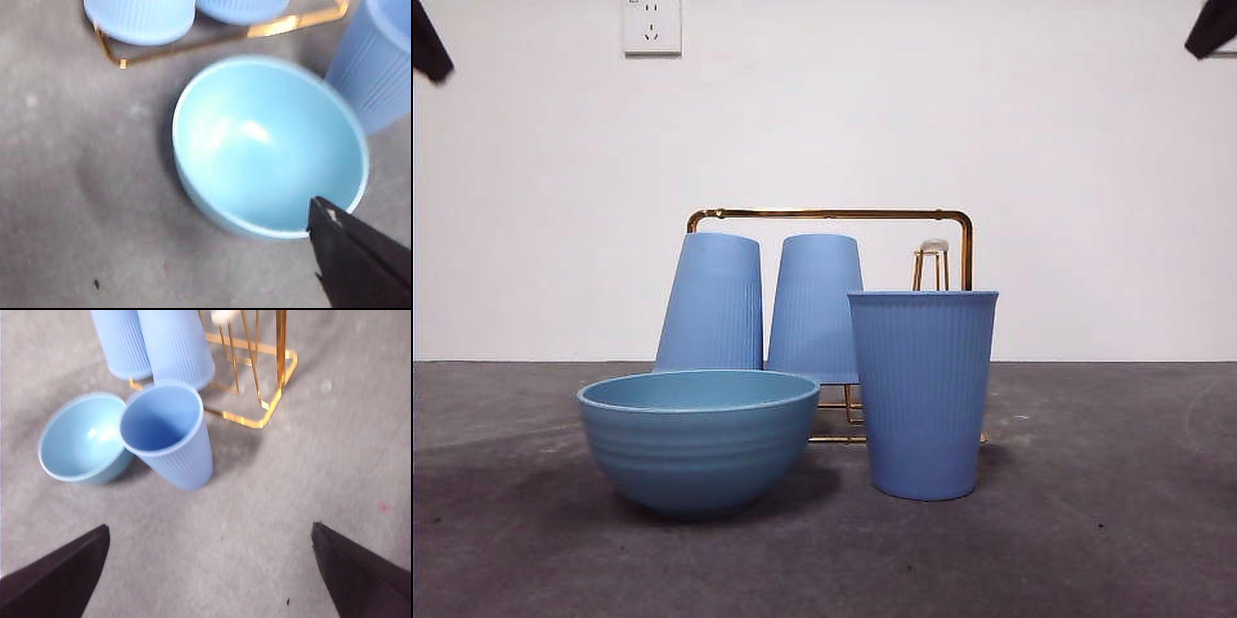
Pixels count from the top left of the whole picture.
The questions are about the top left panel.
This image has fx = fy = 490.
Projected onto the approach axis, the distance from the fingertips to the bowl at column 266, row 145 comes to 8.1 in.
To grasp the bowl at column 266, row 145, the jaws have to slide right.
